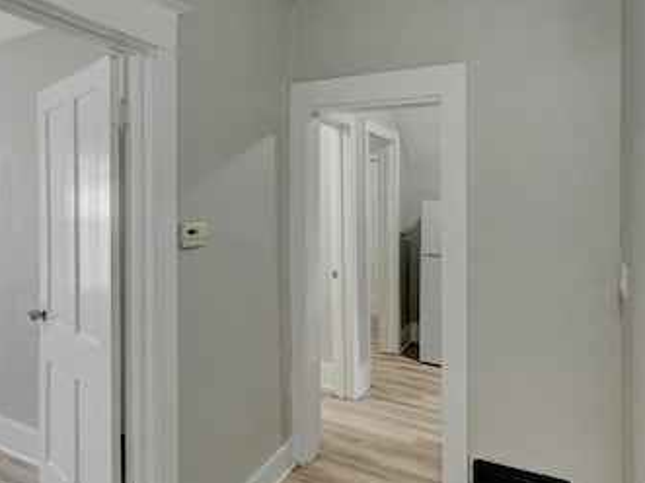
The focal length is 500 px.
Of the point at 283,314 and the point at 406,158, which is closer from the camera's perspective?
the point at 283,314

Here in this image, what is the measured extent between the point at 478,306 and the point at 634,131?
0.93m

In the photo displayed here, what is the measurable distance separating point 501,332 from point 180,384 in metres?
1.39

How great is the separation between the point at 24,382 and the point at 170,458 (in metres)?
1.50

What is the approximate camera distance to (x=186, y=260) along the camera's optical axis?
74.4 inches

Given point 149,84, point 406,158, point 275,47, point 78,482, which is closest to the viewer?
point 149,84

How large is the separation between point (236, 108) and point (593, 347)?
5.84ft

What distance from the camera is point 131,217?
169cm

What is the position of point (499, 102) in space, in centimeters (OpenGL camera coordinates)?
(76, 62, -225)

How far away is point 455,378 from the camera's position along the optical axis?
241 cm

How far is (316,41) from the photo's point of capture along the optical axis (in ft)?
8.38

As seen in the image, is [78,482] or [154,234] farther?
[78,482]

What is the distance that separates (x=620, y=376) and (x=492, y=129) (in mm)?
1103

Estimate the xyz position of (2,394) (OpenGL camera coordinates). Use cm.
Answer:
(-194, -91, -287)

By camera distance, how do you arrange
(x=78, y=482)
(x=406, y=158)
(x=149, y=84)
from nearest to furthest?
(x=149, y=84), (x=78, y=482), (x=406, y=158)

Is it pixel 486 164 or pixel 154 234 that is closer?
pixel 154 234

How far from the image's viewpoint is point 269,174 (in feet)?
8.08

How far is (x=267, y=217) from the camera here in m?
2.46

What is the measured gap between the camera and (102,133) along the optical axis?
5.73 ft

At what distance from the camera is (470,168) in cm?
231

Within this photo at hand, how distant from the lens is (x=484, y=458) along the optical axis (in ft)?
7.93

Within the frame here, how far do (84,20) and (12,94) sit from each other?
182cm

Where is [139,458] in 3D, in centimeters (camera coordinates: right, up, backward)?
(-66, -76, -176)
